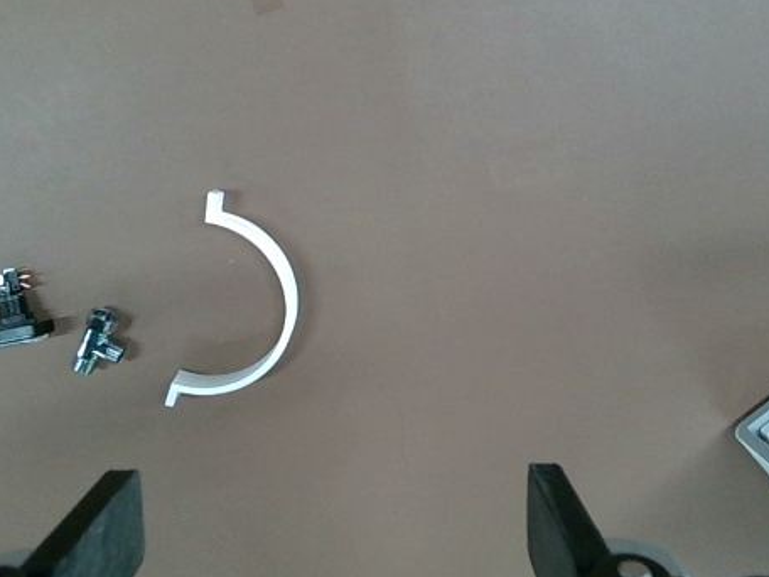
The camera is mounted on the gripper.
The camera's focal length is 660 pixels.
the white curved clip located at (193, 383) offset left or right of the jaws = Left 15.5 cm.
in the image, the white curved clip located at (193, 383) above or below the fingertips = Above.
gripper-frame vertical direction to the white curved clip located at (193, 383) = Down.
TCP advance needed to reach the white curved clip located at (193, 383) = 40.3 cm.
